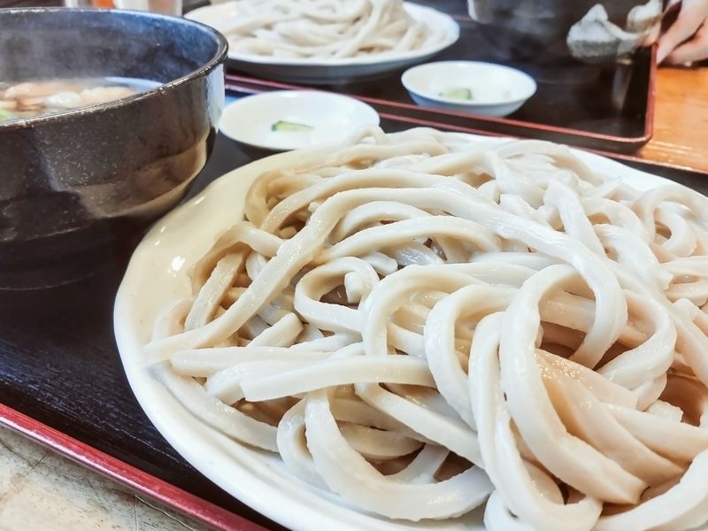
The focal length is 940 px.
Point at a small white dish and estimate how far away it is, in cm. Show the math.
Pixel: (294, 119)
Endpoints: (219, 124), (377, 115)
Size in pixels = √((377 − 219)² + (124 − 115)²) = 158 px
Actual size ≈ 9.8 cm
Depth = focal length × actual size ÷ size in pixels = 940 × 9.8 ÷ 158 = 58.3 cm
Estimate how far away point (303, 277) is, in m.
0.42
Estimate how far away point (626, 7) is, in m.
0.62
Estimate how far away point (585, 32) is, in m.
0.63
